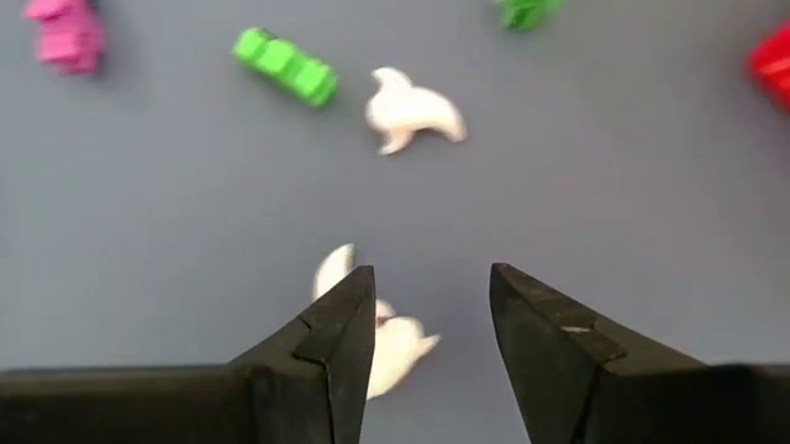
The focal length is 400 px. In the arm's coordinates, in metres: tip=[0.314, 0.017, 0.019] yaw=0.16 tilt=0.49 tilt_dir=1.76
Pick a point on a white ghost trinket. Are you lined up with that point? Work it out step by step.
White ghost trinket: at (407, 109)
Spot straight below the gripper: (426, 288)
Offset right in the picture ≈ -0.006 m
Offset up in the picture ≈ 0.058 m
Picture right, in the arm's axes = (cos(yaw), sin(yaw)) = (cos(0.16), sin(0.16)) = (0.987, 0.159)
Picture up, in the arm's axes = (-sin(yaw), cos(yaw)) = (-0.159, 0.987)
Move = offset right * picture right + offset up * picture up = -0.006 * (0.987, 0.159) + 0.058 * (-0.159, 0.987) = (-0.015, 0.056) m
New position = tip + move = (0.314, 0.017) + (-0.015, 0.056) = (0.299, 0.073) m
Distance to move = sqrt((-0.015)^2 + 0.056^2) = 0.058 m
Lined up (within 0.02 m)? 0.058 >= 0.02, so no
